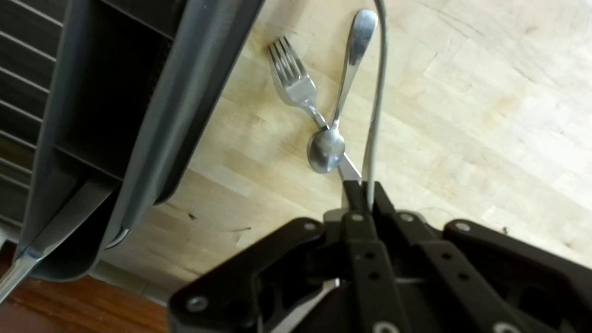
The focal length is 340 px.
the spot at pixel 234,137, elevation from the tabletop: 0.000 m
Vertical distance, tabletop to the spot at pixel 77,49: 0.145 m
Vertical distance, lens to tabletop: 0.331 m
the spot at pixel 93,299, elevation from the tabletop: 0.140 m
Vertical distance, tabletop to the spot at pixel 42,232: 0.142 m
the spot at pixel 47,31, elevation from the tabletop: 0.047 m
